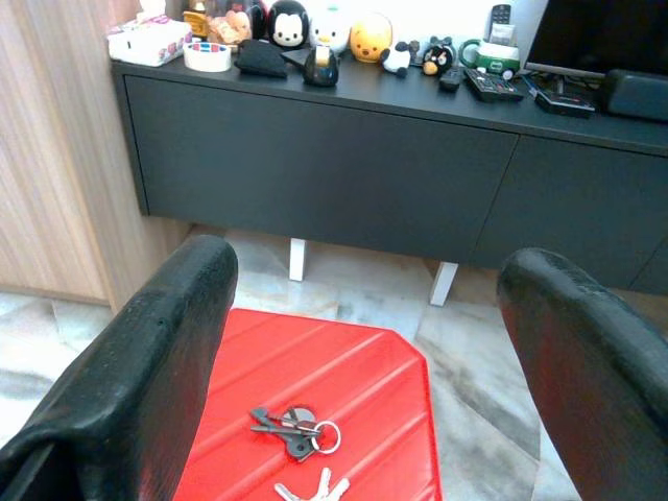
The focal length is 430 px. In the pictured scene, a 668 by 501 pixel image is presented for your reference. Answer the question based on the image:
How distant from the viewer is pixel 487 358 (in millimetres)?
1071

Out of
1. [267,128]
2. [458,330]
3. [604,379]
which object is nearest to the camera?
[604,379]

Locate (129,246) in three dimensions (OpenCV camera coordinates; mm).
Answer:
(-472, -1, 982)

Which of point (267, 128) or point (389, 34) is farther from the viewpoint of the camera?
point (389, 34)

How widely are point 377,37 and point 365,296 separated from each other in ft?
2.21

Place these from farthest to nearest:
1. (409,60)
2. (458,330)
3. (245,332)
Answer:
1. (458,330)
2. (409,60)
3. (245,332)

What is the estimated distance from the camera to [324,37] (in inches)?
39.99

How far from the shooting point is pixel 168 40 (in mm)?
827

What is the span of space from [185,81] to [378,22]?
1.615 ft

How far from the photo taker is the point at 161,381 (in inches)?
2.44

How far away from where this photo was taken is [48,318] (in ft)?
3.34

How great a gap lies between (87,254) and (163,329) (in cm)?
94.9

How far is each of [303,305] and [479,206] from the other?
528mm

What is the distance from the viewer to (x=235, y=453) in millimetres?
369

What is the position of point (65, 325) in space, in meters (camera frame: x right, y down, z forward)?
(-0.640, 0.185, 1.009)

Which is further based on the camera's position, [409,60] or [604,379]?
[409,60]

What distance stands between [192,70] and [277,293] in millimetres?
602

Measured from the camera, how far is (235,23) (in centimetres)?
96.3

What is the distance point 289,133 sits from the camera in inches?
33.94

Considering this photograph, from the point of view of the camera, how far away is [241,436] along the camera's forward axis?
0.38m

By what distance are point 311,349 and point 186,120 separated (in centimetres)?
60.4

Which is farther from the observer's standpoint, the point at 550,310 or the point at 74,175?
the point at 74,175

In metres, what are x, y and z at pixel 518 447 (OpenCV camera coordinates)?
(0.389, 0.423, 0.891)
